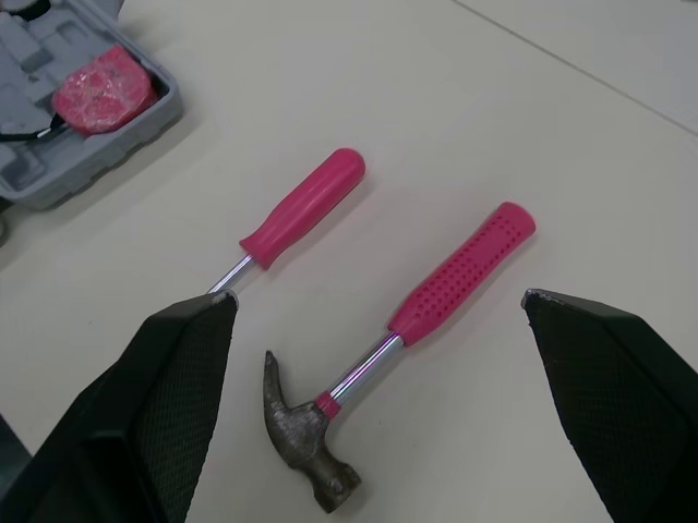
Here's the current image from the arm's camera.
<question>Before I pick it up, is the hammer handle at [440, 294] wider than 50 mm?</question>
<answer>no</answer>
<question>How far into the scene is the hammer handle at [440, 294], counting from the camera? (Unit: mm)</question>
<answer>217 mm</answer>
